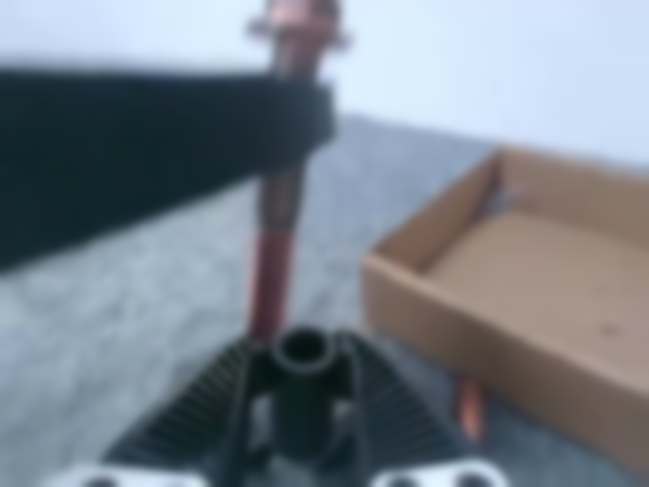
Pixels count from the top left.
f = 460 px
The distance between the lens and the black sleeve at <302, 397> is 5 inches.
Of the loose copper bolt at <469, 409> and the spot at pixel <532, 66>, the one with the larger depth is the spot at pixel <532, 66>.
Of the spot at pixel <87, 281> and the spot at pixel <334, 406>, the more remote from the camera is the spot at pixel <87, 281>.
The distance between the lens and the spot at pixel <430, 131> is 15 inches.
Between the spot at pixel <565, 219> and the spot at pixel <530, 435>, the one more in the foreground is the spot at pixel <530, 435>.
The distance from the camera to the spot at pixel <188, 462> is 3 inches.
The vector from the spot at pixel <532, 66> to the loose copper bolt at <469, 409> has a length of 11 inches.
